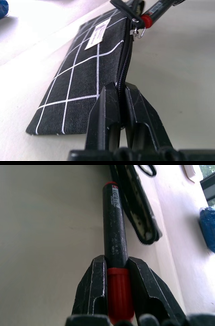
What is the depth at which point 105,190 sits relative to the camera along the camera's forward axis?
13.1cm

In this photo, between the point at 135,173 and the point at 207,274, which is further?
the point at 207,274

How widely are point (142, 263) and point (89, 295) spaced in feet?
0.125

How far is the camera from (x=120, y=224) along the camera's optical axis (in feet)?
0.350

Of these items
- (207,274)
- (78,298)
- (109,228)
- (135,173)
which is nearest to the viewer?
(78,298)

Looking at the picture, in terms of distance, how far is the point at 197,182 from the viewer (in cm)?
56.1

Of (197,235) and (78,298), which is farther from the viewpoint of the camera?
(197,235)

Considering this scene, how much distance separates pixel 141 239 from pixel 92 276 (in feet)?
0.365

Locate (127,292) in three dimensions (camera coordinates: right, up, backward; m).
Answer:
(0.012, -0.027, -0.075)

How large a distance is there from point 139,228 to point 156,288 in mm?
110

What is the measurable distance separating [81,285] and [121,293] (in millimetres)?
24

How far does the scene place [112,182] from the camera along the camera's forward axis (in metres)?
0.139

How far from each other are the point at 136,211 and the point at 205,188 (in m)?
0.912

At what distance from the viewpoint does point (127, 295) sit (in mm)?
74

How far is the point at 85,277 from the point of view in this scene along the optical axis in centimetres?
6.9

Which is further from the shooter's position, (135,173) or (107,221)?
(135,173)

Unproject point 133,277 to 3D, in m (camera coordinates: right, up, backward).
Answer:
(0.016, -0.019, -0.078)

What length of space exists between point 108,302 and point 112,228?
0.054 m

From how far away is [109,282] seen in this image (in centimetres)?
7.9

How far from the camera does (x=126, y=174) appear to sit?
0.534ft

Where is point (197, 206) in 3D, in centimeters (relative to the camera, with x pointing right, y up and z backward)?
(33.1, 14.2, -47.1)

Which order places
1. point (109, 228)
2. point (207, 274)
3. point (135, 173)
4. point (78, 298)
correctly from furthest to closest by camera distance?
point (207, 274), point (135, 173), point (109, 228), point (78, 298)

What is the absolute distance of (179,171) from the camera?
0.491 metres
